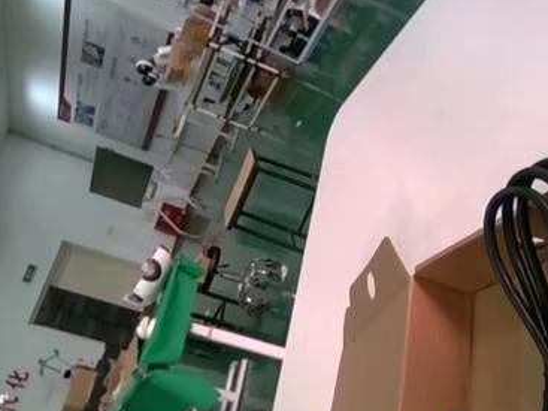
Prompt: Say which is nearer to the lens: the point at [300, 117] or the point at [39, 81].
Response: The point at [300, 117].

Prompt: Tell me the distance between the camera and the point located at [499, 369]. (Unit: metres)
Response: 0.37 m.

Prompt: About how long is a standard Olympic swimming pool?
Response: 50 metres

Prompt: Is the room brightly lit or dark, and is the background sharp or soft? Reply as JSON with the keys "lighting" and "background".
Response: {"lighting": "bright", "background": "soft"}

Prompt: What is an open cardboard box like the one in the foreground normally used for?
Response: Storing or shipping things

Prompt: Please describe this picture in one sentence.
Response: A sideways view of a workshop or lab room shows a white tabletop with an open cardboard box and black cables, with tables, equipment and a green floor behind.

